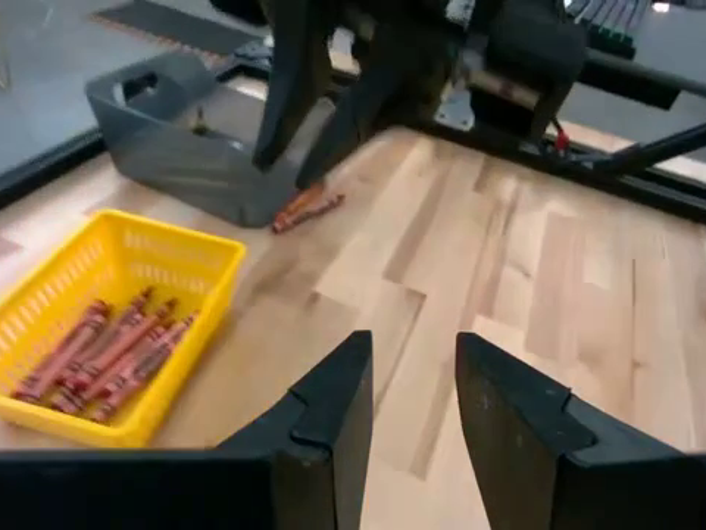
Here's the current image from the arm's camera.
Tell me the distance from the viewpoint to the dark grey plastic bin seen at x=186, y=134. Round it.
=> I'd say 40 cm.
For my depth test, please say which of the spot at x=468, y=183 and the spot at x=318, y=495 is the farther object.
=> The spot at x=468, y=183 is more distant.
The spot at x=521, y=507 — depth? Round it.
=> About 7 cm.
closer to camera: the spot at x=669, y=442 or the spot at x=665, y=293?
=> Closer: the spot at x=669, y=442
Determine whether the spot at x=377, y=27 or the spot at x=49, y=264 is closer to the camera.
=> Pretty sure it's the spot at x=377, y=27.
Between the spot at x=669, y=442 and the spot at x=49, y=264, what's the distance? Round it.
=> ~44 cm
